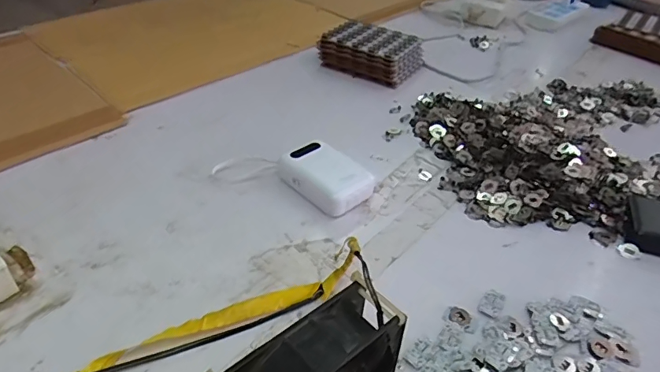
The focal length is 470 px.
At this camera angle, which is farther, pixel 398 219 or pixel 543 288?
pixel 398 219

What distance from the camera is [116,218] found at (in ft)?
1.694

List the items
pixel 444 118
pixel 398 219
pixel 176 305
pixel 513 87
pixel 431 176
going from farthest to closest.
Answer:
pixel 513 87 → pixel 444 118 → pixel 431 176 → pixel 398 219 → pixel 176 305

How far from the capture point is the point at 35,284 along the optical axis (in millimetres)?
441

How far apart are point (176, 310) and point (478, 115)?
46.7 cm

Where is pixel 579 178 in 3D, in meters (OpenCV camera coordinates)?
(0.299, -0.009, 0.561)

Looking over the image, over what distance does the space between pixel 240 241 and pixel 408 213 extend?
19.0 centimetres

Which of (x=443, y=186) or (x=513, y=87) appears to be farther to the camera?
(x=513, y=87)

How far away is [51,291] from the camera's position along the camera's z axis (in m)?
0.432

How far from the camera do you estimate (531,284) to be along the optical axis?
0.451 meters

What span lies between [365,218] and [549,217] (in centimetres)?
20.7

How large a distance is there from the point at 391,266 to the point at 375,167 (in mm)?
169

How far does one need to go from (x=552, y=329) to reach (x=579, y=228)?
0.164m

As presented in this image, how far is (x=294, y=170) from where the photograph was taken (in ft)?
1.771

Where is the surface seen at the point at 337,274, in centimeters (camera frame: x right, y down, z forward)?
(0.7, 8.1, 42.6)

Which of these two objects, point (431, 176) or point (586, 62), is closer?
point (431, 176)

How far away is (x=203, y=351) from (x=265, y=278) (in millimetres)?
89

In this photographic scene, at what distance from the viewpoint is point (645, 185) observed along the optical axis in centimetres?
58.0

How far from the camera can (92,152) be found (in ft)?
1.906

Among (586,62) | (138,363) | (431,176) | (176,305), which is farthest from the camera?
(586,62)

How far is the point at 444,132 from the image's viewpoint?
25.52 inches

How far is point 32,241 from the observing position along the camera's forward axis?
481mm

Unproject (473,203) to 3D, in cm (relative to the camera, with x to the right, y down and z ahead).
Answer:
(16.7, 2.1, 54.2)
